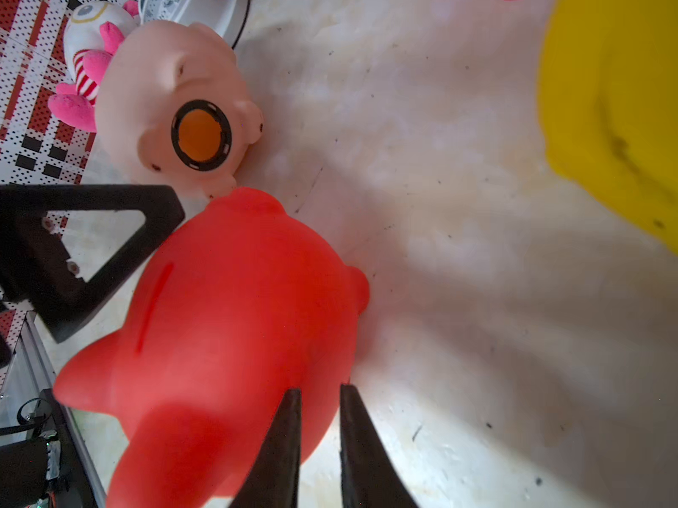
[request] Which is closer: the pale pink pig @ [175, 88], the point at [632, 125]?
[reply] Weighing the pale pink pig @ [175, 88] against the point at [632, 125] for camera distance, the nearer is the point at [632, 125].
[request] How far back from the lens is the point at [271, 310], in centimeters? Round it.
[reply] Looking through the camera, the point at [271, 310] is about 10 centimeters away.
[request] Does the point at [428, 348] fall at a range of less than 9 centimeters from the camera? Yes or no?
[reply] no
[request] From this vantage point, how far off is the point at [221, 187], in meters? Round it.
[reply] The point at [221, 187] lies at roughly 0.21 meters from the camera.
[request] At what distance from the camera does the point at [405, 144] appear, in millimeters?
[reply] From the viewpoint of this photo, the point at [405, 144] is 176 millimeters away.
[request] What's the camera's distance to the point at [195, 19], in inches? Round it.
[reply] The depth of the point at [195, 19] is 10 inches.
